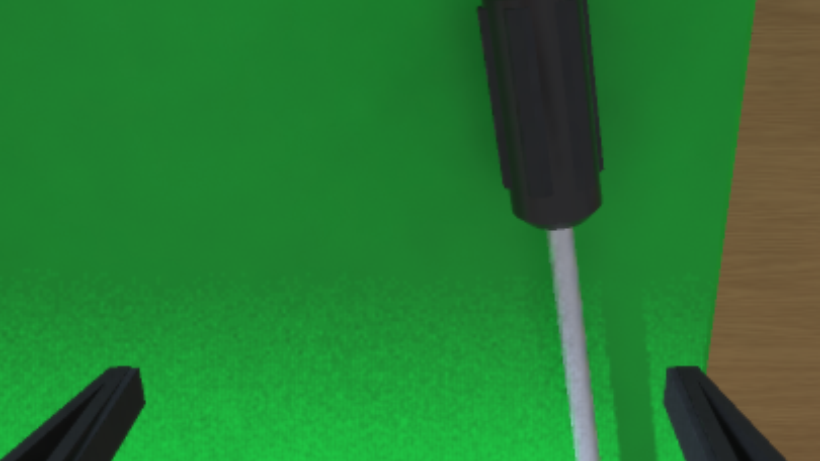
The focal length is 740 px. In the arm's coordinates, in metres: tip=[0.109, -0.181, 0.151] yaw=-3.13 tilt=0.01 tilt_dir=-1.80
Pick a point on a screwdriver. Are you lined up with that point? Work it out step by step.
Screwdriver: pixel (549, 148)
Going straight down, the gripper lands at: (422, 199)
Gap right in the picture: about 0.028 m
Gap up in the picture: about 0.022 m
Picture right, in the arm's axes = (cos(yaw), sin(yaw)) = (cos(-3.13), sin(-3.13)) = (-1.000, -0.012)
Picture up, in the arm's axes = (-sin(yaw), cos(yaw)) = (0.012, -1.000)
Move = gap right * picture right + gap up * picture up = 0.028 * (-1.000, -0.012) + 0.022 * (0.012, -1.000) = (-0.028, -0.022) m
New position = tip + move = (0.109, -0.181) + (-0.028, -0.022) = (0.081, -0.203) m
Length of the move = sqrt((-0.028)^2 + (-0.022)^2) = 0.036 m
Lined up (within 0.02 m)? 0.036 >= 0.02, so no
